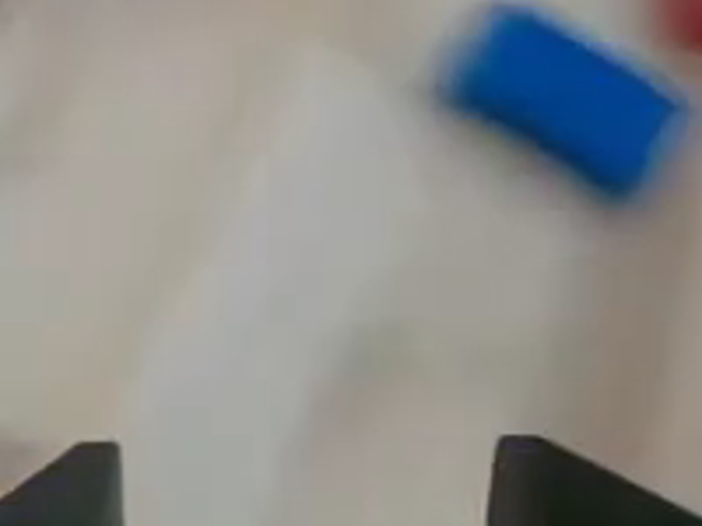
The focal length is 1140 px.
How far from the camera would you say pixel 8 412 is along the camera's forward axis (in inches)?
10.07

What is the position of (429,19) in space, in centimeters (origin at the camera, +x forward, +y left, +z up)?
(35.4, -2.3, 7.4)

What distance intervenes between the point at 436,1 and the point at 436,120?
0.05 meters

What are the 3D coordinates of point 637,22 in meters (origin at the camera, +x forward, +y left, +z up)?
(0.376, -0.089, 0.076)

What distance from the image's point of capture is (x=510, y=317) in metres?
0.31

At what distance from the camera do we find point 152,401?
0.27m

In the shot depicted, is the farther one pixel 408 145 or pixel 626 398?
pixel 408 145

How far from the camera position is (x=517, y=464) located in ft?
0.34

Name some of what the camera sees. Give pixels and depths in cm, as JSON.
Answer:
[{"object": "blue block", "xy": [563, 96], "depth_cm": 32.8}]

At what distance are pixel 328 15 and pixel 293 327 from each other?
10.7 cm

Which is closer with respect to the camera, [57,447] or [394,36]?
[57,447]

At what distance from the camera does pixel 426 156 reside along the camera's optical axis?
326mm

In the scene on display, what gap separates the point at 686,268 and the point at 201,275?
0.14m

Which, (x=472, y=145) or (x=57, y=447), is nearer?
(x=57, y=447)

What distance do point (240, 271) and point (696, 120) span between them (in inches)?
6.16

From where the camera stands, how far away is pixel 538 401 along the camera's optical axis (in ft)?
0.97

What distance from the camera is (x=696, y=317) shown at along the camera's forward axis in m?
0.32

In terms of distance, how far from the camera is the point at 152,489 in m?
0.26
